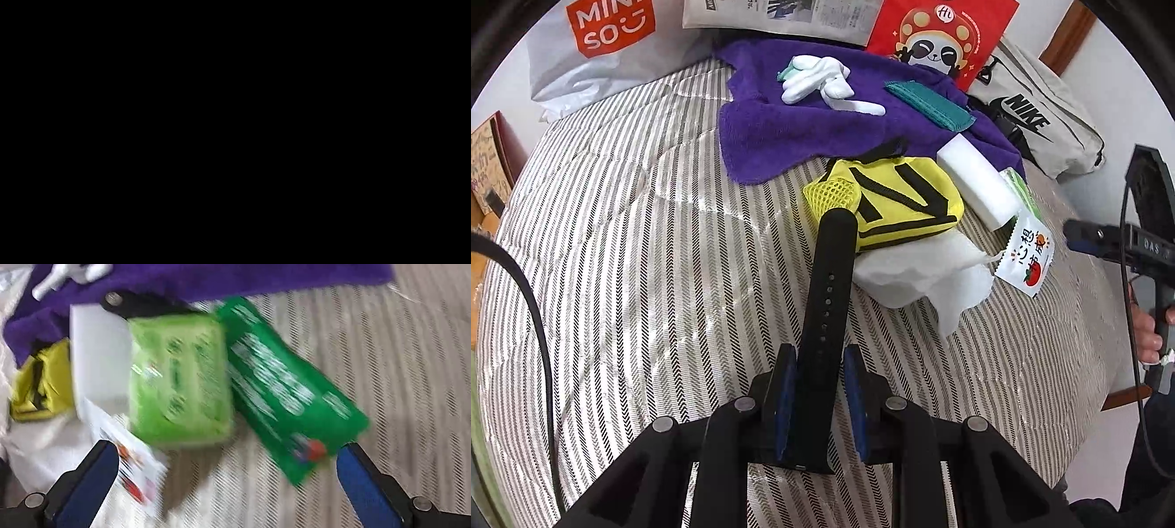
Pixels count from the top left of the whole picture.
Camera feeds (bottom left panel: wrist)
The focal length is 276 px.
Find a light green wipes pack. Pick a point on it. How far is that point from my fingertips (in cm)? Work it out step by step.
Where the fingertips would meet: pixel (229, 442), depth ~ 12.9 cm
Light green wipes pack: pixel (181, 380), depth ~ 14.1 cm
Forward = object depth - fingertip depth = 14.1 - 12.9 = 1.2 cm
Right of the fingertips ~ -2.5 cm
Down from the fingertips ~ -2.9 cm
Distance = sqrt(forward**2 + right**2 + down**2) = sqrt(1.2**2 + (-2.5)**2 + (-2.9)**2) = 4.0 cm
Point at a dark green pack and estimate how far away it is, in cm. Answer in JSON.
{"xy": [289, 388], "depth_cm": 15.5}
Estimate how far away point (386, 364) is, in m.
0.145
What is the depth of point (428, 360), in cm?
13.6
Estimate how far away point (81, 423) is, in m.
0.197
